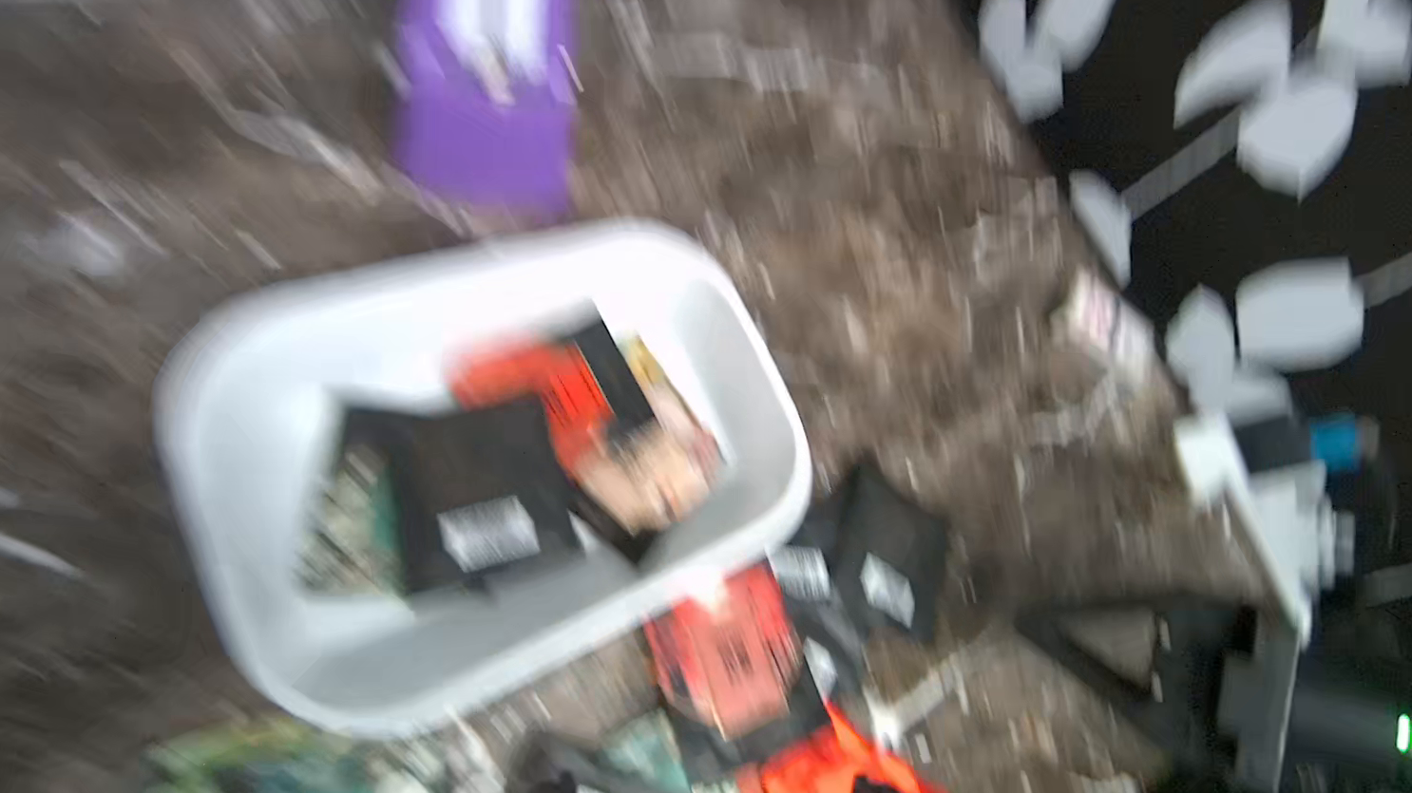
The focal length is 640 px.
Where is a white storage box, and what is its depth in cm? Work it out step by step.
Position in the image: (376, 666)
Endpoints: (193, 559), (773, 366)
Size in the image = sqrt((773 - 193)^2 + (559 - 366)^2) = 611 px
Actual size ≈ 24.6 cm
Distance from the camera = focal length * actual size / size in the image = 640 * 24.6 / 611 = 25.8 cm
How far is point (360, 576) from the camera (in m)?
0.281
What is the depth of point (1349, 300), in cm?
52.8
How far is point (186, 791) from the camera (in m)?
0.237
